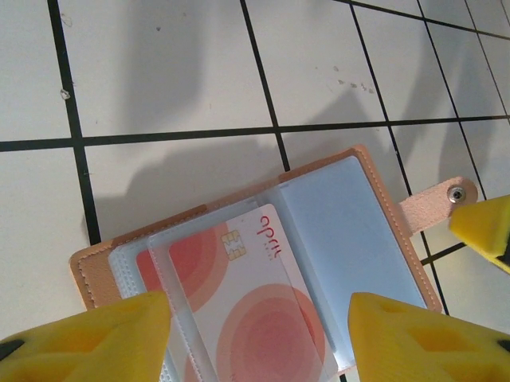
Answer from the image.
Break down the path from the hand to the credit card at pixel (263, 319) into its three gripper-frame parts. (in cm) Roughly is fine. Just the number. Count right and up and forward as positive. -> (0, -4, 3)
